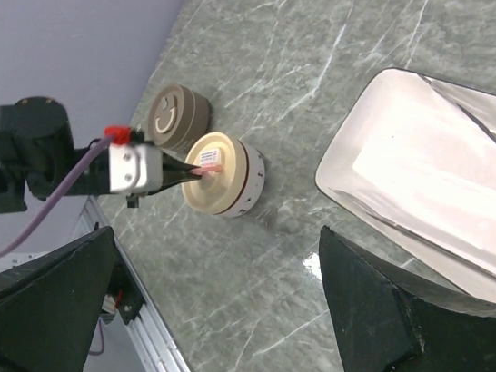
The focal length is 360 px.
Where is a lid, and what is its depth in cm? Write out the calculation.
Pixel: (213, 193)
Edges: (201, 211), (226, 136)
Size in pixels = sqrt((226 - 201)^2 + (211 - 136)^2) = 79 px
True size ≈ 10.9 cm
Distance from the camera = focal length * true size / size in pixels = 360 * 10.9 / 79 = 49.7 cm
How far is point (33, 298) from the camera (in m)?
0.089
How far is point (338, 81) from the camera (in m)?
0.457
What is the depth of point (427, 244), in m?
0.320
